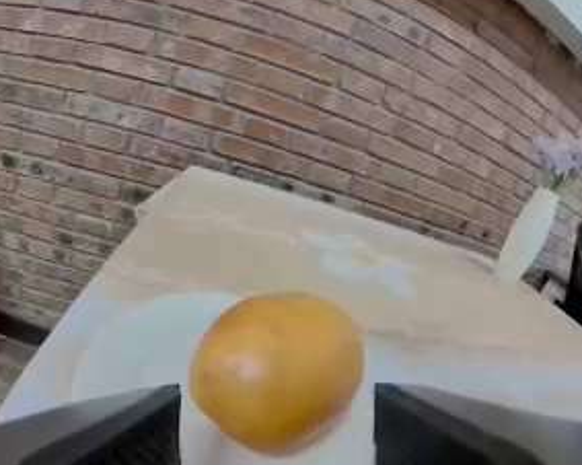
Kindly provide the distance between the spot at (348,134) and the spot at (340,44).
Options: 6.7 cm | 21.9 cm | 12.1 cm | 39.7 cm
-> 21.9 cm
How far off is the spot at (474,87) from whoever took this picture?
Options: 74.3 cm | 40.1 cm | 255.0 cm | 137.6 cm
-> 74.3 cm
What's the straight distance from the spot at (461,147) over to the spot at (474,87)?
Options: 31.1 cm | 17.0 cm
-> 17.0 cm
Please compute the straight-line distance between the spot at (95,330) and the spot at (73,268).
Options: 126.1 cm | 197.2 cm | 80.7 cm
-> 80.7 cm
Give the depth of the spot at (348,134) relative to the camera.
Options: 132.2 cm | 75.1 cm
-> 75.1 cm
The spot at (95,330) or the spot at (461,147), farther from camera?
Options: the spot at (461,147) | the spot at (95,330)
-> the spot at (461,147)
